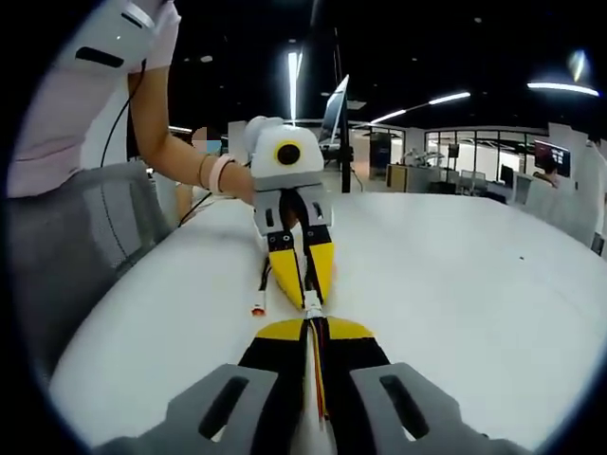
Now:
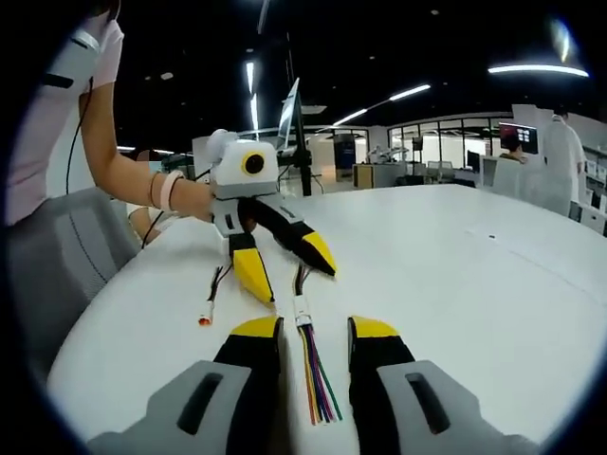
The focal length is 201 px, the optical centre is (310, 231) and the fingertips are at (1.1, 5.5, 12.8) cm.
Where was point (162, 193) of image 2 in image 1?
[211, 176]
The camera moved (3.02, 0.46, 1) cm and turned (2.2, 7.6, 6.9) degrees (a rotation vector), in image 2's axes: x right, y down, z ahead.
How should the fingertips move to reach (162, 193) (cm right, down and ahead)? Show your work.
In image 1: (211, 176)
Lens distortion: too large to triangulate
Depth by eye ≈ 21.8 cm
Right of the camera ≈ -20.3 cm
Down from the camera ≈ -5.1 cm
Offset = (right, down, depth) − fingertips = (-20.3, -5.1, 21.8) − (1.1, 5.5, 12.8) = (-21.4, -10.6, 9.0) cm
Would closing now pinch that exact spot? no
